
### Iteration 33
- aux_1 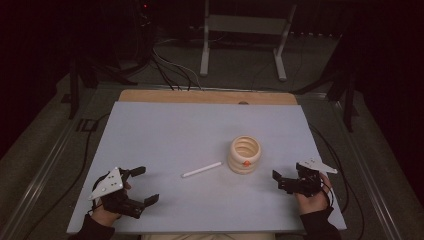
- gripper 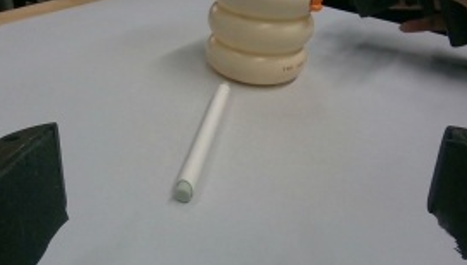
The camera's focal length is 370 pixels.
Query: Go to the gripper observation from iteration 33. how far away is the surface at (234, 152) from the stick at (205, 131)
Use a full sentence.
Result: The segment joining the stick at (205, 131) and the surface at (234, 152) has a length of 2.6 cm.
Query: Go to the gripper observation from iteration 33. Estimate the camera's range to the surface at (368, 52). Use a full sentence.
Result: Along the camera's viewing axis, the surface at (368, 52) is 47.5 cm out.

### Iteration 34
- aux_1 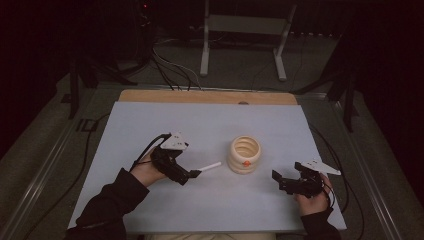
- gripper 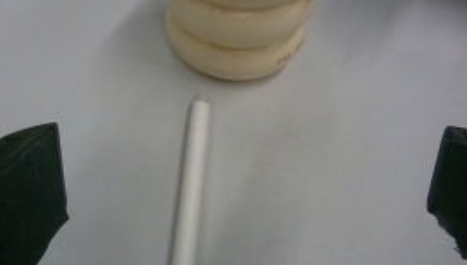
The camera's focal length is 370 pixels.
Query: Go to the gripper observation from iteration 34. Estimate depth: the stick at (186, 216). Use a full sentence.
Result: The camera sees the stick at (186, 216) at a depth of 20.7 cm.
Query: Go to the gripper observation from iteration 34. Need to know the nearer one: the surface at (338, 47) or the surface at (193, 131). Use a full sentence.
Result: Looking at the surface at (338, 47) and the surface at (193, 131), what sits nearer the lens is the surface at (193, 131).
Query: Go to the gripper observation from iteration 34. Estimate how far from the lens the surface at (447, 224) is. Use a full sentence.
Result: The estimated depth of the surface at (447, 224) from the camera is 8.8 cm.
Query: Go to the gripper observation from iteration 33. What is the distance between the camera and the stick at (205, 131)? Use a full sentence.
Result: The z-distance from the camera to the stick at (205, 131) is 27.4 cm.
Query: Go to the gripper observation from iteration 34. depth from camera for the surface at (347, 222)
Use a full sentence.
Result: The scene depth at the surface at (347, 222) is 22.4 cm.
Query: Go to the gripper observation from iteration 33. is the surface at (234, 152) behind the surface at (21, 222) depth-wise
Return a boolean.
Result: true
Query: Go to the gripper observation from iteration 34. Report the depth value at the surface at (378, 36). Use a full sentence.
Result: The camera sees the surface at (378, 36) at a depth of 30.8 cm.
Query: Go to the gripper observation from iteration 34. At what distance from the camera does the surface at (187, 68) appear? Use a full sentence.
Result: Along the camera's viewing axis, the surface at (187, 68) is 27.5 cm out.
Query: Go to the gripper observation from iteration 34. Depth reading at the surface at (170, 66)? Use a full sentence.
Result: Seen from the camera, the surface at (170, 66) lies at a depth of 27.5 cm.
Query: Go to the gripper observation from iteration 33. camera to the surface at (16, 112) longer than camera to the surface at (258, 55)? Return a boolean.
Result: false
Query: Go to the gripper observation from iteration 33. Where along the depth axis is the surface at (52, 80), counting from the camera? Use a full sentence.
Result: The distance from the camera to the surface at (52, 80) is 33.0 cm.
